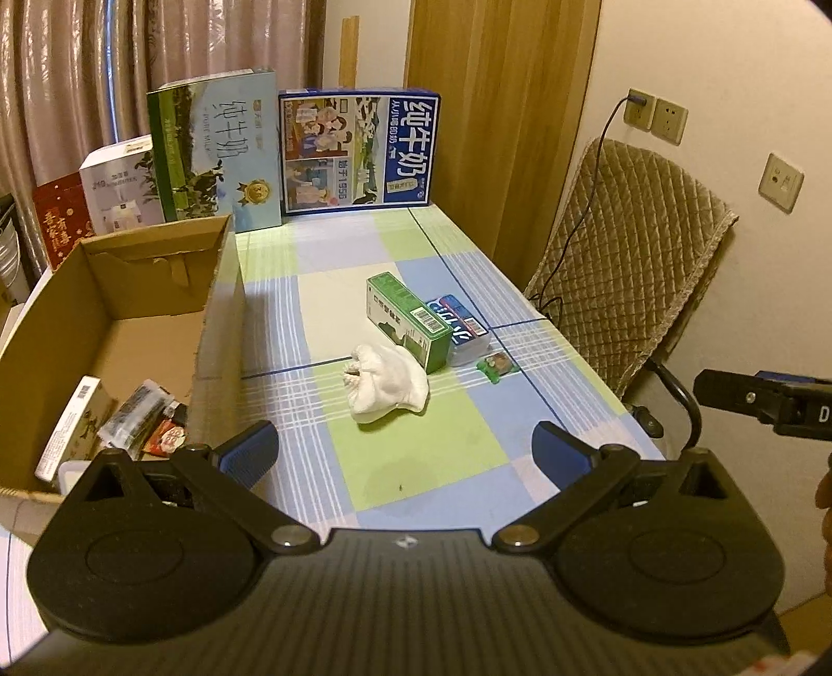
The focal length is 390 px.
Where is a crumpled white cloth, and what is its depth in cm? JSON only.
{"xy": [387, 381], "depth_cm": 34.6}
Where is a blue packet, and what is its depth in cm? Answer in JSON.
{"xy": [463, 333], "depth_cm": 42.2}
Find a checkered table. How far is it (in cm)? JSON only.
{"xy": [333, 249], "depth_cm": 58.8}
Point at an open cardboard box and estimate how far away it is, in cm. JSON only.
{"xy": [216, 333], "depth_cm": 28.1}
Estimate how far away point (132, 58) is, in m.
0.849
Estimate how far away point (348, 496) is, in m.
0.300
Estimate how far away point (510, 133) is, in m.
0.814
